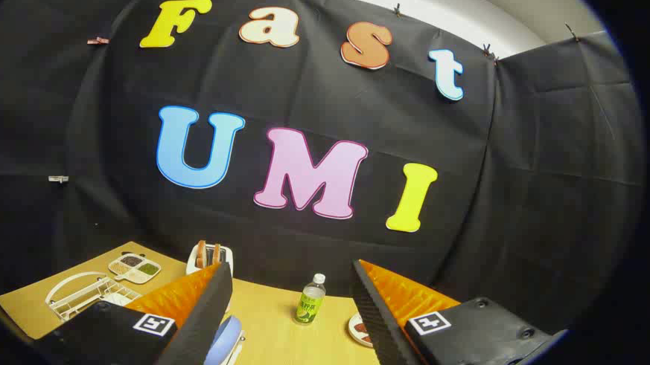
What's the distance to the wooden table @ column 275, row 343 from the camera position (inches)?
18.1 in
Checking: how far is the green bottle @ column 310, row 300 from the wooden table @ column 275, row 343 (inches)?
6.4 in
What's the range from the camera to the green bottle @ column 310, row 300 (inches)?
21.3 in
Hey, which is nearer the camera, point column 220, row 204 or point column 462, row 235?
point column 220, row 204
